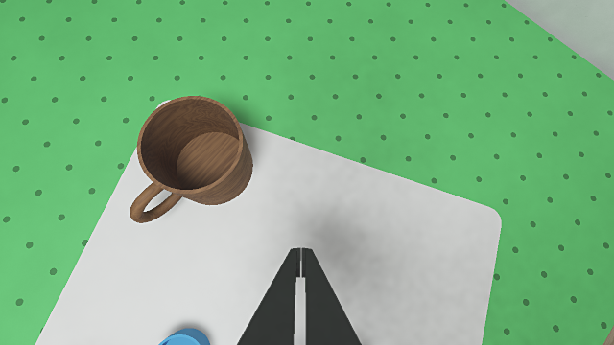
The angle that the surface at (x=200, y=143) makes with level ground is 0°.
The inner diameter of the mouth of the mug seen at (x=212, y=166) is 7.8 cm.
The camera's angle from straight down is 14°.
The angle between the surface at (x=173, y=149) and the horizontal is 89°.
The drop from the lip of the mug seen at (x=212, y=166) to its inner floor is 7.4 cm.
